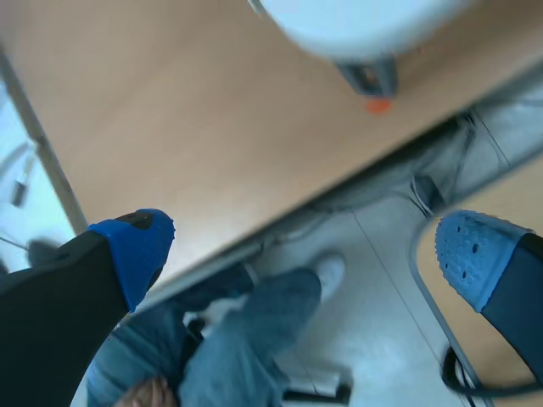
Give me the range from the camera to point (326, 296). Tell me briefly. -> 1.127 m or so.
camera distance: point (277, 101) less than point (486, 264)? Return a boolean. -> False
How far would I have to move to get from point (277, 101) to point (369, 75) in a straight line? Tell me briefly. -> Around 0.118 m.
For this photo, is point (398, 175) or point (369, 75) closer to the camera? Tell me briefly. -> It looks like point (369, 75) is nearer.
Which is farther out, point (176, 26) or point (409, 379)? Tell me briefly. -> Looks like point (409, 379).
